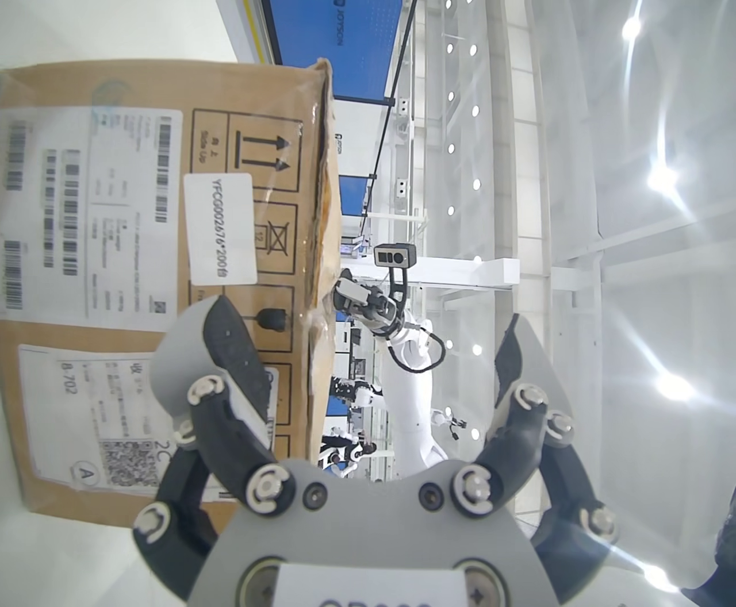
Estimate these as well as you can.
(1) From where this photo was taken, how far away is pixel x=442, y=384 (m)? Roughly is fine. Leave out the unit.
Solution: 7.1
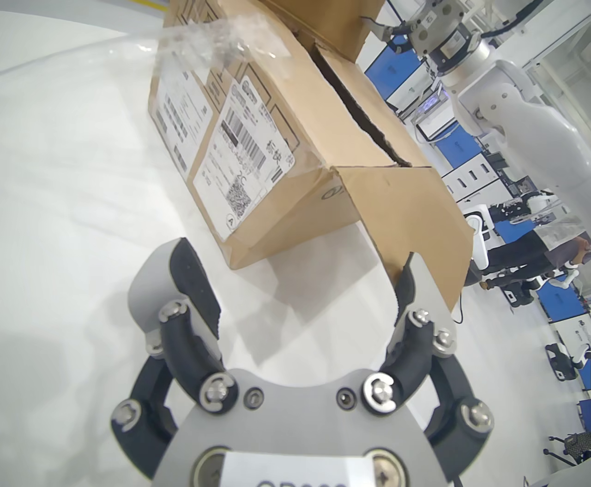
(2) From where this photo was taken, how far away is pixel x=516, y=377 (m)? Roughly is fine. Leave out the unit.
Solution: 2.4
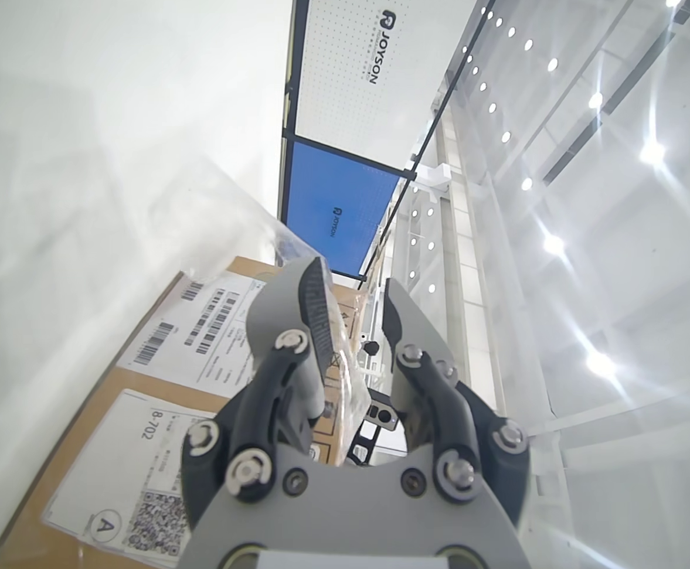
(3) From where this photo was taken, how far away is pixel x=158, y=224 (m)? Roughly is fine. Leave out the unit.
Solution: 0.2
